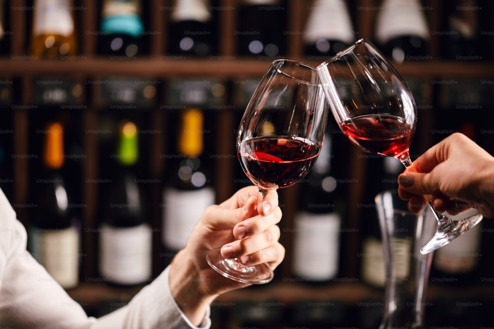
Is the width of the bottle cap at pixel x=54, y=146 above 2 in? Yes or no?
No.
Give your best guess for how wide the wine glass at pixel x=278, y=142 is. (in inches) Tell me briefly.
That'd be about 3.4 in.
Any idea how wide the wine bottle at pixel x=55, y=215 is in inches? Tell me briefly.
Around 2.7 in, I'd say.
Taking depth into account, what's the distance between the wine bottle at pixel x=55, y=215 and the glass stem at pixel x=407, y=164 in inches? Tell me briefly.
It's about 30.3 in.
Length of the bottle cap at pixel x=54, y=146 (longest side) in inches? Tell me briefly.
That's around 3.1 in.
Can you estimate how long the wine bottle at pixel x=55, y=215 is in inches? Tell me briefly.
About 10.8 in, I think.
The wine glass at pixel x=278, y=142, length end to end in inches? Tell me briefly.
About 9.4 in, I think.
